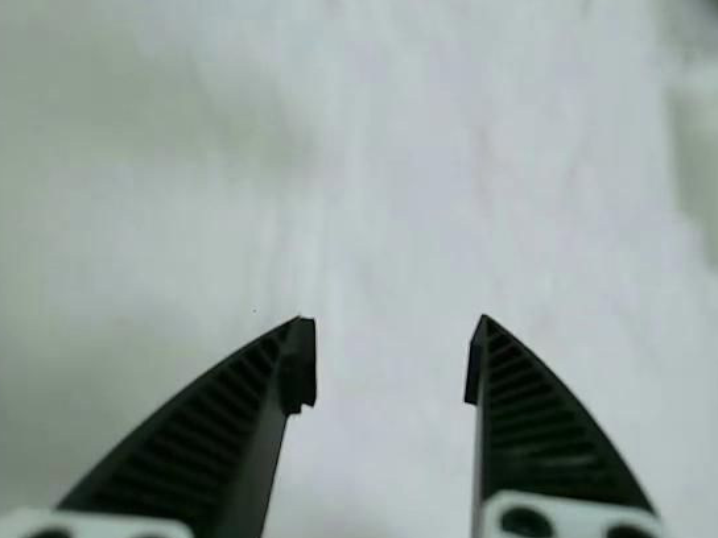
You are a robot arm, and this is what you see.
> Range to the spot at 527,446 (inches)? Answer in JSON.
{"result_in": 3.6}
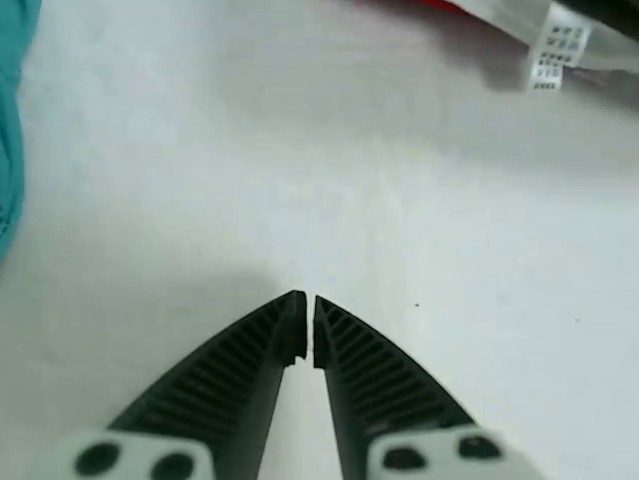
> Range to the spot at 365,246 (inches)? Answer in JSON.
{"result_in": 5.7}
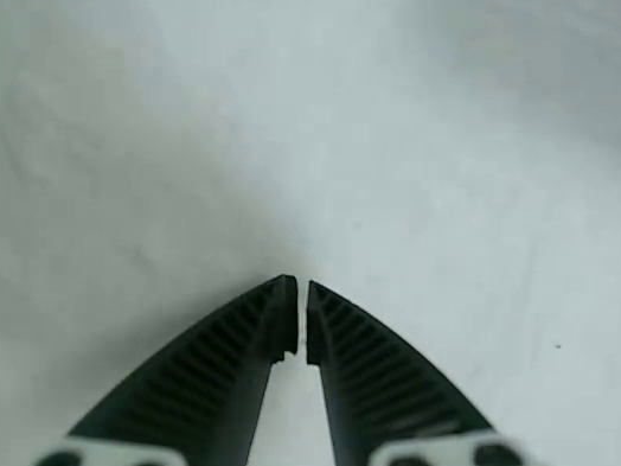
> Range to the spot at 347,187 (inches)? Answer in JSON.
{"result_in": 5.1}
